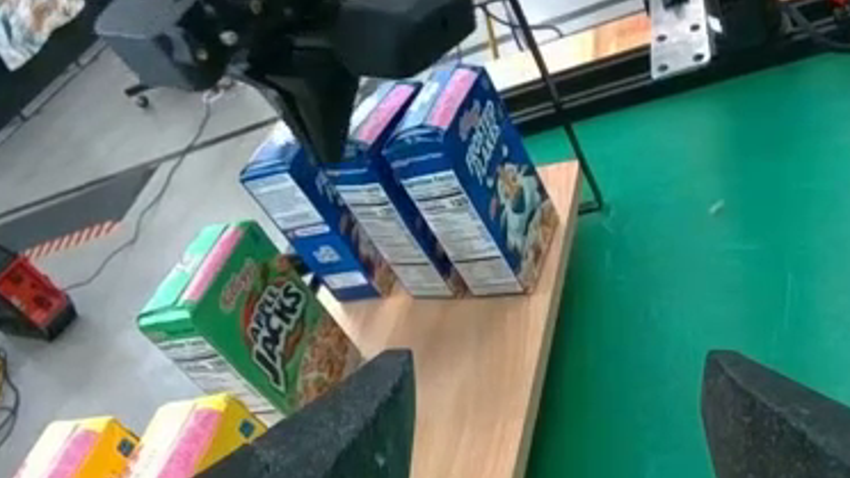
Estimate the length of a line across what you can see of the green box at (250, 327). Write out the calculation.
Physical span ≈ 8.1 cm
Edges: (194, 384), (299, 279)
Span in the image = √((299 − 194)² + (384 − 279)²) = 148 px
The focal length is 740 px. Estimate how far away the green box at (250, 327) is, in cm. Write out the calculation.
Distance from the camera = focal length × physical span / span in the image = 740 × 8.1 / 148 = 40.5 cm
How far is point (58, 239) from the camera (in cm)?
330.8
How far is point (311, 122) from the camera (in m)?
0.39
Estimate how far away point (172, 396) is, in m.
2.09
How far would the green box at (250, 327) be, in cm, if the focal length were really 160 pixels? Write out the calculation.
Distance from the camera = focal length × physical span / span in the image = 160 × 8.1 / 148 = 8.8 cm
